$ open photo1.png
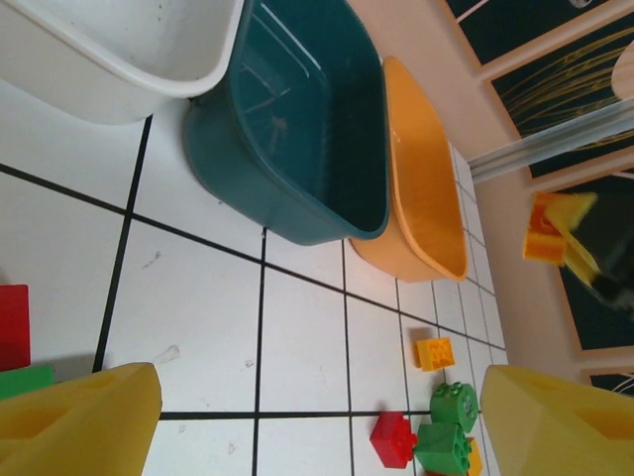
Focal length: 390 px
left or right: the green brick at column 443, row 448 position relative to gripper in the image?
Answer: right
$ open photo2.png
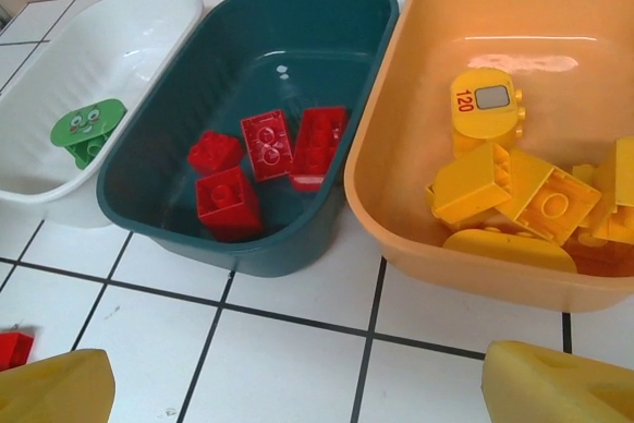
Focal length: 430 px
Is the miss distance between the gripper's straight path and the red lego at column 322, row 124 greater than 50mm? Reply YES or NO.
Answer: NO
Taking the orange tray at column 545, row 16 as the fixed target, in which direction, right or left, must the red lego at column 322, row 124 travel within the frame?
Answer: right
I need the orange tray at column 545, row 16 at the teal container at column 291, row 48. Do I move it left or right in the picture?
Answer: left
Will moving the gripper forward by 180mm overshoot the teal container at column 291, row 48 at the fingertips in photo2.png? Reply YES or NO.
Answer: NO
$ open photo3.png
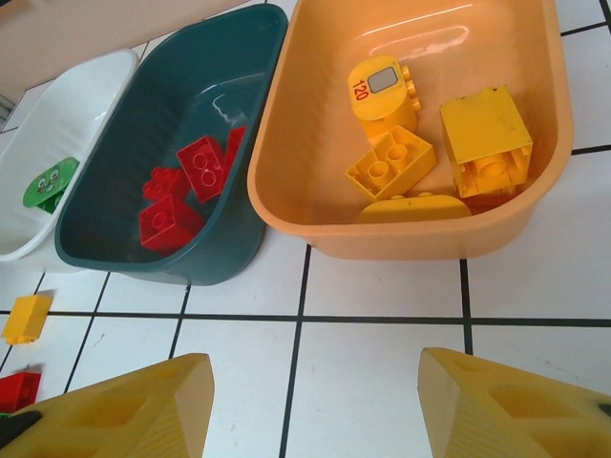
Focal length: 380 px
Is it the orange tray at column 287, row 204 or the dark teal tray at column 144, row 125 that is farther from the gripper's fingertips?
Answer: dark teal tray
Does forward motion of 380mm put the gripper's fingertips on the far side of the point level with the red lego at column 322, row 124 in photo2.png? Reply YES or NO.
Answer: YES
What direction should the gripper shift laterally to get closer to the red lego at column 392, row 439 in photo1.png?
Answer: right
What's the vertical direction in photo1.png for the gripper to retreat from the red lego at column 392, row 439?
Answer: up
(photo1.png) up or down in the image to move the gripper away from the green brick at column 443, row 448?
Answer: up
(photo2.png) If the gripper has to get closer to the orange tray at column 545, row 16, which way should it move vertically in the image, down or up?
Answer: up
